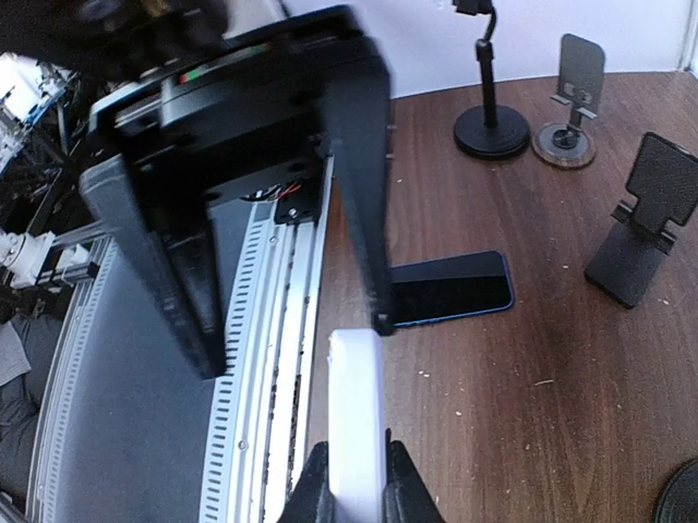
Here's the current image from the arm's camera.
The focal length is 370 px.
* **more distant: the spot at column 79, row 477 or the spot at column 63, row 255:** the spot at column 63, row 255
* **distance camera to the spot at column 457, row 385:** 34 centimeters
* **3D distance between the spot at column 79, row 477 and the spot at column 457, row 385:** 58 centimeters
